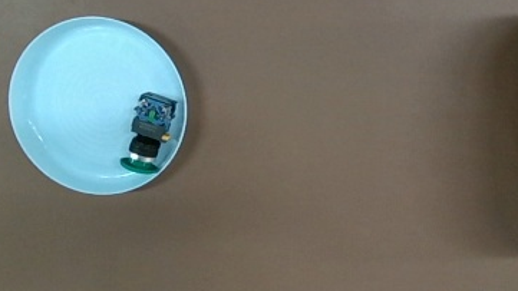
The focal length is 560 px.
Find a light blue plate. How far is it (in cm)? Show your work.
Location: (81, 78)
Opposite edges: (9, 106), (187, 106)
Span in pixels = 187 - 9 = 178 px
Physical span ≈ 18.5 cm
Distance = focal length * physical span / span in pixels = 560 * 18.5 / 178 = 58.2 cm
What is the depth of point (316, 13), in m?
0.565
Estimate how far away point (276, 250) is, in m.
0.601
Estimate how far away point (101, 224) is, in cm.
60.4
